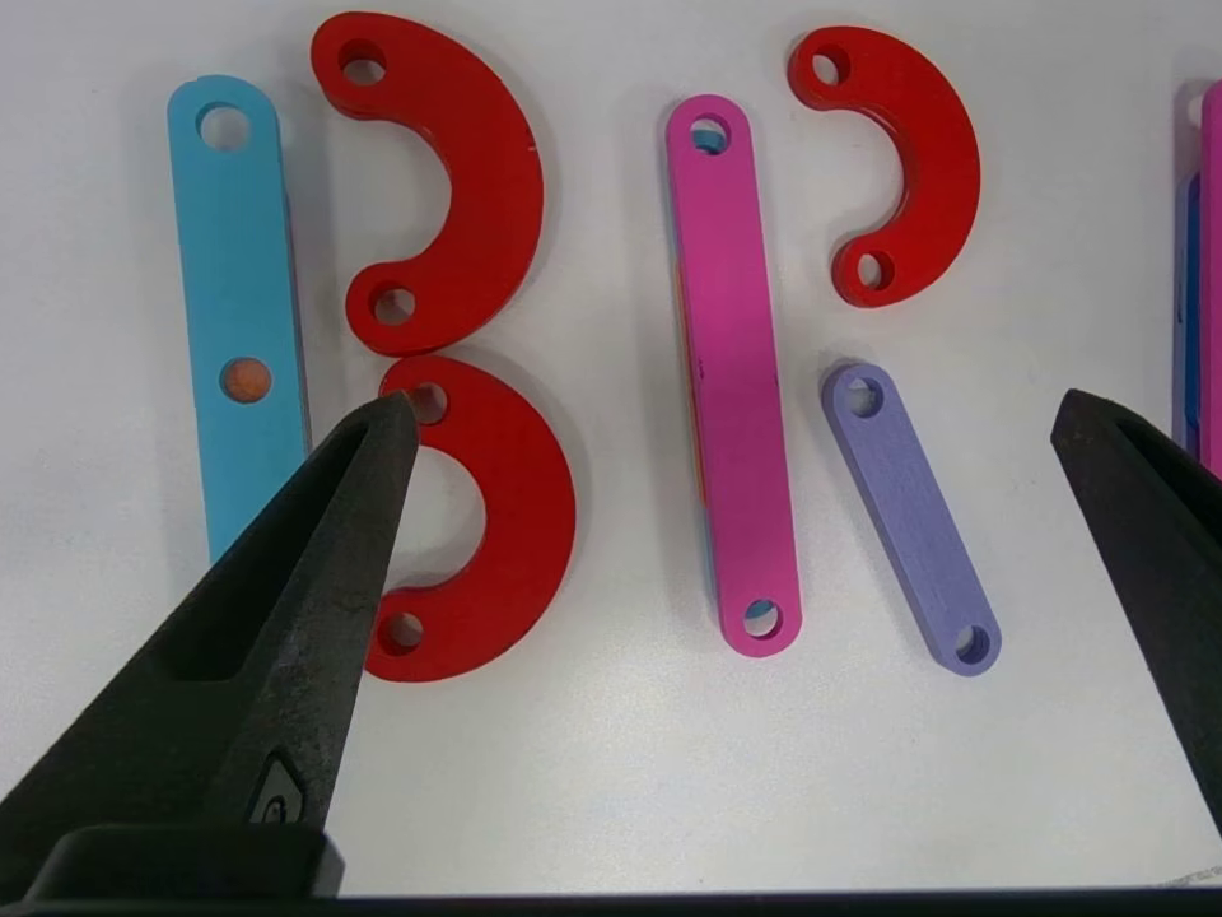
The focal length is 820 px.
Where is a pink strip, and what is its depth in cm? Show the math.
Pixel: (730, 369)
Edges: (703, 94), (761, 656)
Span in pixels = sqrt((761 - 703)**2 + (656 - 94)**2) = 565 px
Real span ~ 13.3 cm
Distance from the camera = focal length * real span / span in pixels = 820 * 13.3 / 565 = 19.3 cm
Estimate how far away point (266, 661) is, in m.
0.07
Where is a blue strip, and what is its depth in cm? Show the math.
Pixel: (236, 319)
Edges: (186, 321), (296, 310)
Span in pixels = sqrt((296 - 186)**2 + (321 - 310)**2) = 111 px
Real span ~ 2.1 cm
Distance from the camera = focal length * real span / span in pixels = 820 * 2.1 / 111 = 15.5 cm
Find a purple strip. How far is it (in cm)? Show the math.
Pixel: (909, 508)
Edges: (843, 361), (980, 673)
Span in pixels = sqrt((980 - 843)**2 + (673 - 361)**2) = 341 px
Real span ~ 8.9 cm
Distance from the camera = focal length * real span / span in pixels = 820 * 8.9 / 341 = 21.4 cm
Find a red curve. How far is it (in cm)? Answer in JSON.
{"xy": [909, 153], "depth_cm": 20.7}
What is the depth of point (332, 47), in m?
0.17
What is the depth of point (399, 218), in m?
0.18
